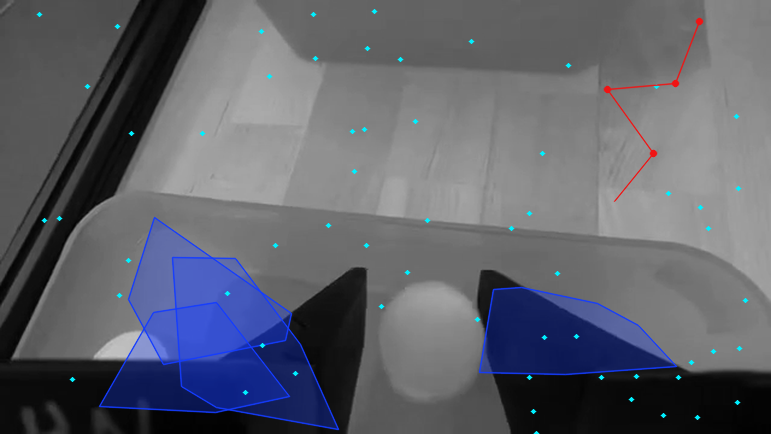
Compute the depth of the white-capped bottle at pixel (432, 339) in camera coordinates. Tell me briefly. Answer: I'd say 9.1 centimetres.
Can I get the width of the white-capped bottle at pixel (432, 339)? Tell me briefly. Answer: I'd put it at 2.5 centimetres.
